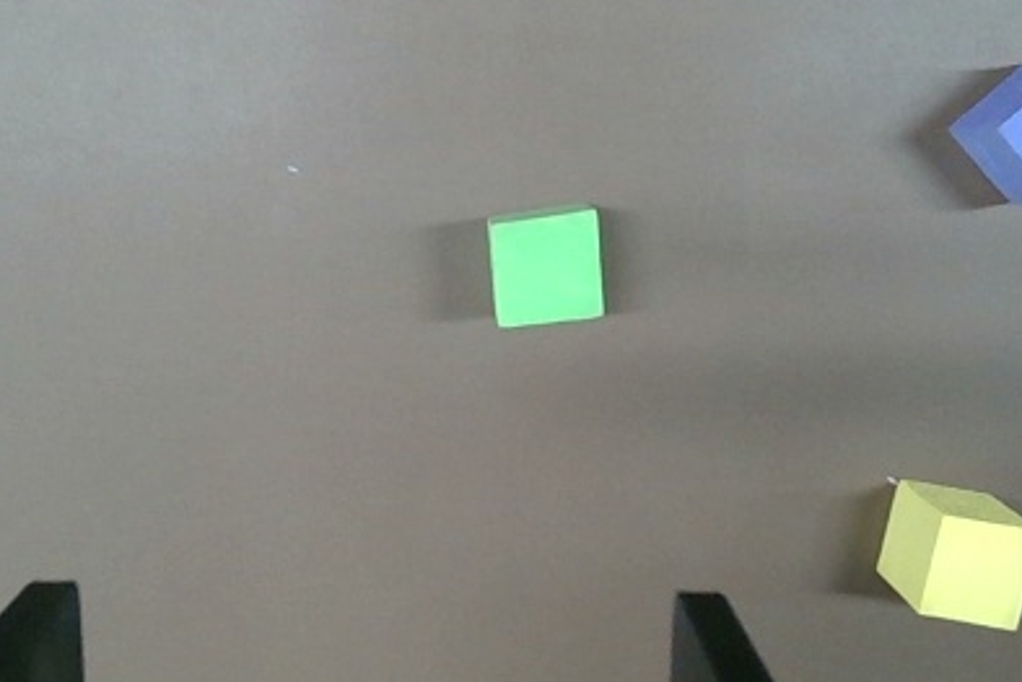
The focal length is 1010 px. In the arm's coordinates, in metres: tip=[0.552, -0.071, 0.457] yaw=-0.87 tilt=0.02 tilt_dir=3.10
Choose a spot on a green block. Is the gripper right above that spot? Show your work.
Green block: at (543, 270)
Spot straight below the gripper: (433, 288)
Error right in the picture ≈ 0.062 m
Error up in the picture ≈ 0.017 m
Picture right, in the arm's axes = (cos(yaw), sin(yaw)) = (cos(-0.87), sin(-0.87)) = (0.645, -0.764)
Picture up, in the arm's axes = (-sin(yaw), cos(yaw)) = (0.764, 0.645)
Move = error right · picture right + error up · picture up = 0.062 · (0.645, -0.764) + 0.017 · (0.764, 0.645) = (0.053, -0.036) m
Target = tip + move = (0.552, -0.071) + (0.053, -0.036) = (0.605, -0.107) m
Length of the move = √(0.053² + (-0.036)²) = 0.064 m
Lined up (within 0.02 m)? 0.064 ≥ 0.02, so no
